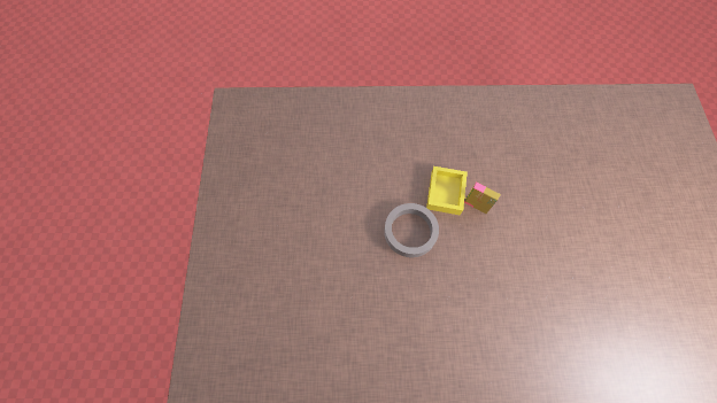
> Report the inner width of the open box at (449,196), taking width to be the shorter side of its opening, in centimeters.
5.0 centimeters.
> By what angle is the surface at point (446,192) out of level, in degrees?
0 degrees.
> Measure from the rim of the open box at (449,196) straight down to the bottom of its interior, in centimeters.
1.7 centimeters.
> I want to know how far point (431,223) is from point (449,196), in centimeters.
7.6 centimeters.
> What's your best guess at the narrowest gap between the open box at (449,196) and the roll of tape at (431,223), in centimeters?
0.8 centimeters.
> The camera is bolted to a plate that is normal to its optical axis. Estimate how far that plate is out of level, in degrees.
23 degrees.
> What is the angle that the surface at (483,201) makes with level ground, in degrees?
90 degrees.
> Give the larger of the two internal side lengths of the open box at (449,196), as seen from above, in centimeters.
6.8 centimeters.
